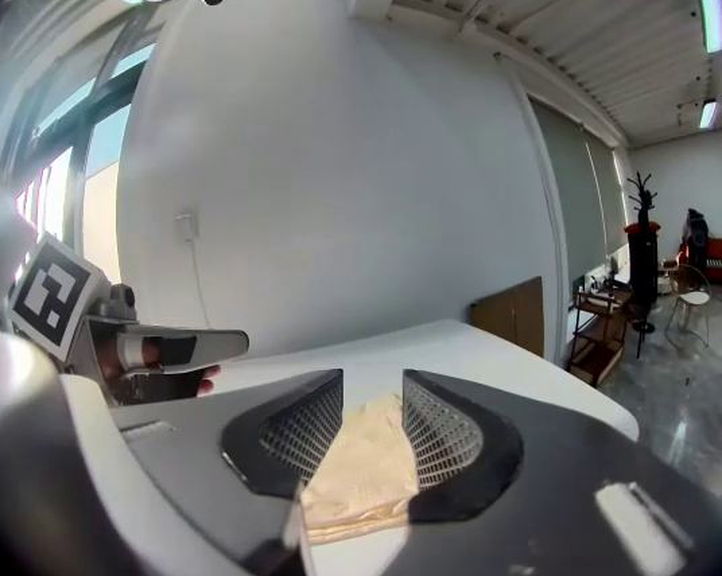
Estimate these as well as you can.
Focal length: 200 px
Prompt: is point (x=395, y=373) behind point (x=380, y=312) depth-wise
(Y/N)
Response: N

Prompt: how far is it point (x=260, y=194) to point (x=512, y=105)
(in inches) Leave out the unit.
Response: 63

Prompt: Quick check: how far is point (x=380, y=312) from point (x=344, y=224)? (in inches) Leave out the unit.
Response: 14

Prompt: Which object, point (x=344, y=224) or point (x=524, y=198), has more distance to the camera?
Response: point (x=524, y=198)

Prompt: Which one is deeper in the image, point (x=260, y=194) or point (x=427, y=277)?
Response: point (x=427, y=277)

